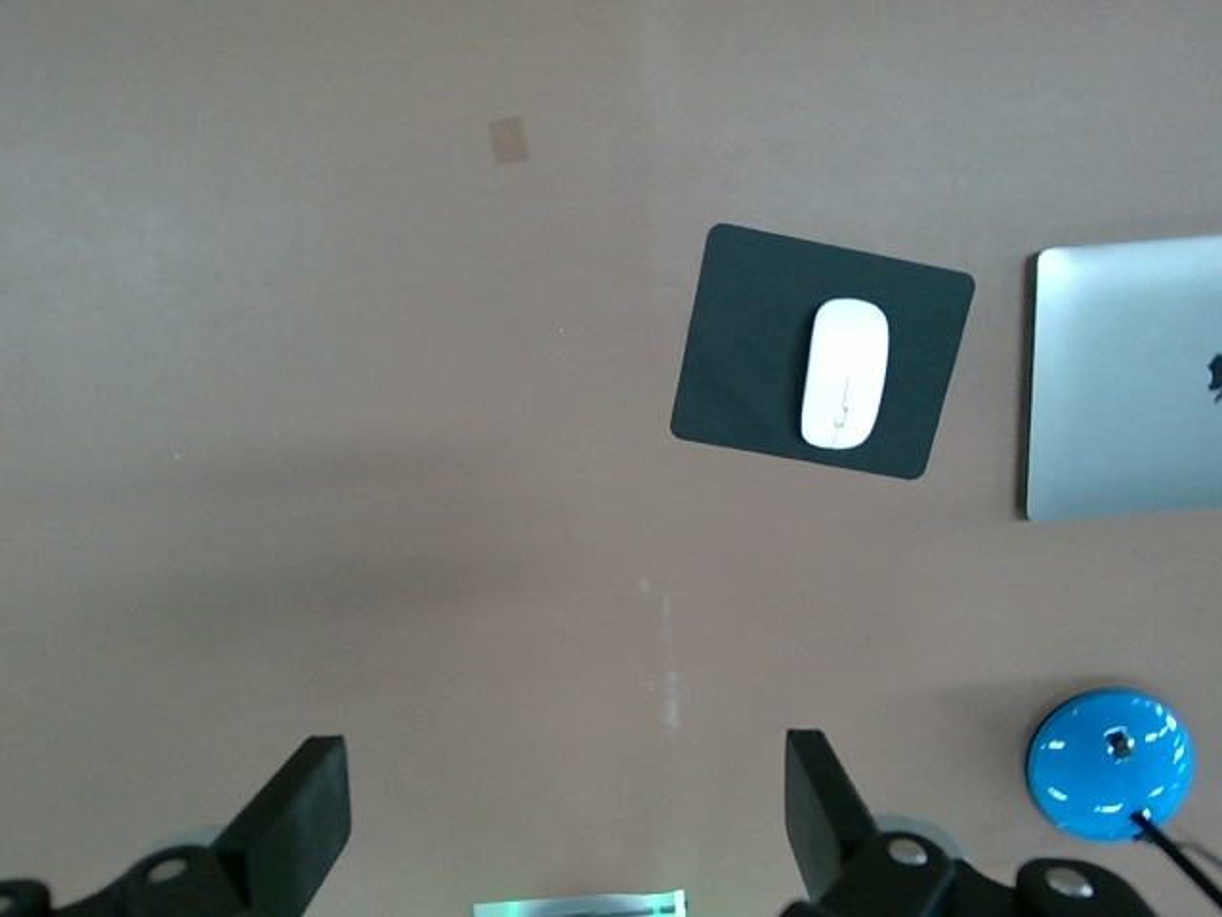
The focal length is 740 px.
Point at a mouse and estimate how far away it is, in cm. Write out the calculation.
Location: (844, 373)
Opposite edges: (835, 450), (855, 298)
Apparent span = √((855 - 835)² + (450 - 298)²) = 153 px
True span ≈ 11.4 cm
Distance = focal length · true span / apparent span = 740 · 11.4 / 153 = 55.1 cm
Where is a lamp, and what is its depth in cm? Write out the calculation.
Location: (1110, 763)
Opposite edges: (1117, 841), (1177, 717)
Apparent span = √((1177 - 1117)² + (841 - 717)²) = 138 px
True span ≈ 12.1 cm
Distance = focal length · true span / apparent span = 740 · 12.1 / 138 = 64.9 cm
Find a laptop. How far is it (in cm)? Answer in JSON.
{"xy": [1125, 413], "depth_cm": 57.4}
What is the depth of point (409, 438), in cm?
56.9
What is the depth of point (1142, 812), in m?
0.632
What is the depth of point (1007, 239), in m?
0.549
